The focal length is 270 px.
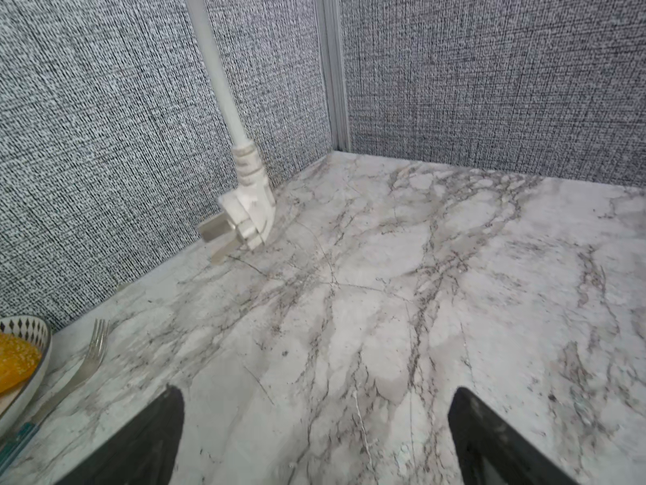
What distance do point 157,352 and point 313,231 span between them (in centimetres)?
24.7

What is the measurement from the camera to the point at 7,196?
1.001ft

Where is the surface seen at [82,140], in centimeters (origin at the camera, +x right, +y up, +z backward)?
(-32.0, 12.7, -34.6)

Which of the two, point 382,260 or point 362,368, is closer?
point 362,368

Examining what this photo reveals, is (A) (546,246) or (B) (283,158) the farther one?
(B) (283,158)

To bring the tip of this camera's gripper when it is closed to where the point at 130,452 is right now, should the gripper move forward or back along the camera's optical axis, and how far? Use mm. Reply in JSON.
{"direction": "back", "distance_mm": 29}

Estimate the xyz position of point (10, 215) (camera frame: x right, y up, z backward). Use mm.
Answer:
(-380, 31, -311)

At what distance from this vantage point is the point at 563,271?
0.974ft

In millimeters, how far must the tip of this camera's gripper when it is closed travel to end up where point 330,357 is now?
169

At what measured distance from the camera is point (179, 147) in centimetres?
43.9

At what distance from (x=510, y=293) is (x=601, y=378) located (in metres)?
0.088

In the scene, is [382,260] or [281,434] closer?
[281,434]

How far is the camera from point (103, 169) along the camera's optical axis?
370mm

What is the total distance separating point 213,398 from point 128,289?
235mm

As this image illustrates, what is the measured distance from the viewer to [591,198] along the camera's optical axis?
15.13 inches

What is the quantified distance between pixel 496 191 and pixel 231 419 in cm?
45.1

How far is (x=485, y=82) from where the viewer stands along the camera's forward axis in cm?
49.3

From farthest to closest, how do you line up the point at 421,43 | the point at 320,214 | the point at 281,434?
the point at 421,43, the point at 320,214, the point at 281,434

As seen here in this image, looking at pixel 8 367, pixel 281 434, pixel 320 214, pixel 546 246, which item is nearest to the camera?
pixel 281 434

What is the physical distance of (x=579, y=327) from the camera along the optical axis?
247mm

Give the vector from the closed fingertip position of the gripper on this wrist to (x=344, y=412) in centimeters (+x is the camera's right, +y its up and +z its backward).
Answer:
(2.1, -7.7, -12.3)

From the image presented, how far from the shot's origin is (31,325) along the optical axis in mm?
299

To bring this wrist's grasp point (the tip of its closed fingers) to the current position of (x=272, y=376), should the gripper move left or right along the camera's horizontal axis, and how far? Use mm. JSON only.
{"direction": "left", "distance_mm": 43}

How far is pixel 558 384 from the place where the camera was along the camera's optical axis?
21.5cm

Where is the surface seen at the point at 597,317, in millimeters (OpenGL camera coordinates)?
(244, -63, -252)

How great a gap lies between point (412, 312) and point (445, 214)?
0.180m

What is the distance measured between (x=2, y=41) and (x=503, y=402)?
578 millimetres
